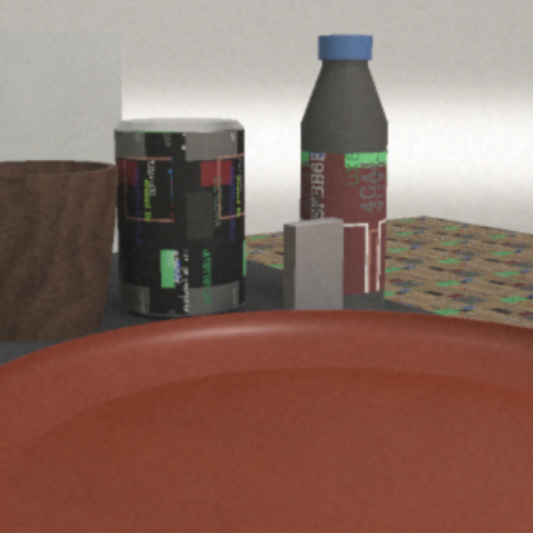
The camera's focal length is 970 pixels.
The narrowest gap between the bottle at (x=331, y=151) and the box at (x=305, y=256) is 3.2cm.
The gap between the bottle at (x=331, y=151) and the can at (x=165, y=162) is 3.2cm.
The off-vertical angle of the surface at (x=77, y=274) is 9°.
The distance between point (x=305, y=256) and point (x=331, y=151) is 7.5cm.
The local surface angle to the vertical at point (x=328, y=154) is 1°.
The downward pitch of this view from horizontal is 11°.
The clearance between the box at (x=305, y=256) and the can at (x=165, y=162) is 6.3cm.
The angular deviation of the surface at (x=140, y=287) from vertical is 0°.
